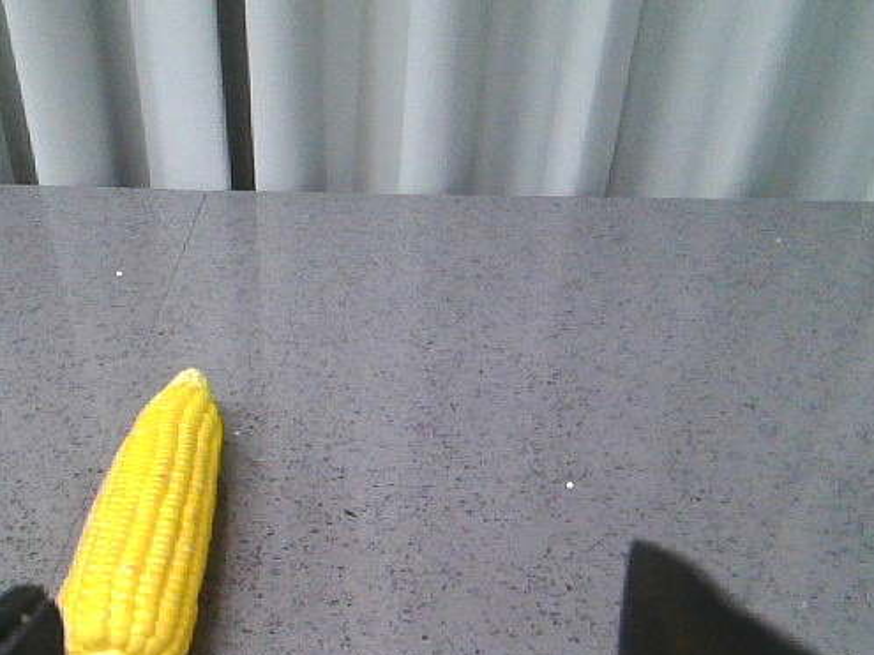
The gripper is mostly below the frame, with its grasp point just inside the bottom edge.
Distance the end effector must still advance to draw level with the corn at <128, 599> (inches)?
6.1 inches
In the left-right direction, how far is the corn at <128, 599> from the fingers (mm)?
Left 73 millimeters
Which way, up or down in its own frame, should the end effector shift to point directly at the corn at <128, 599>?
Down
